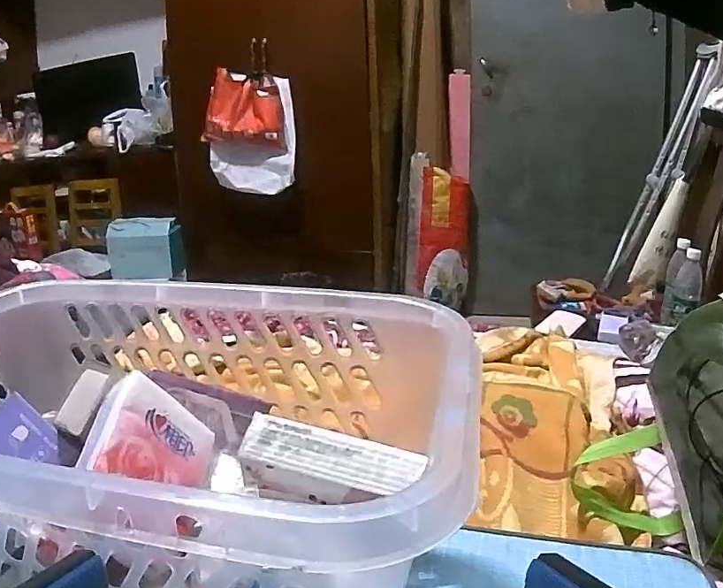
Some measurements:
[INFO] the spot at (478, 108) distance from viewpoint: 2.495 metres.
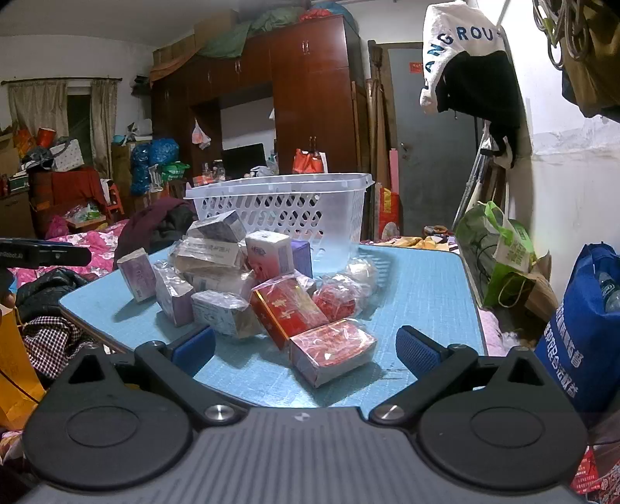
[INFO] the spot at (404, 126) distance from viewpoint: 2.401 metres.
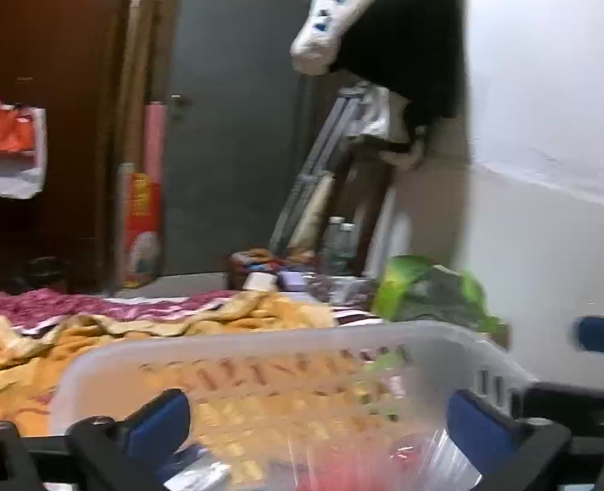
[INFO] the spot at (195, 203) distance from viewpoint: 2.549 metres.
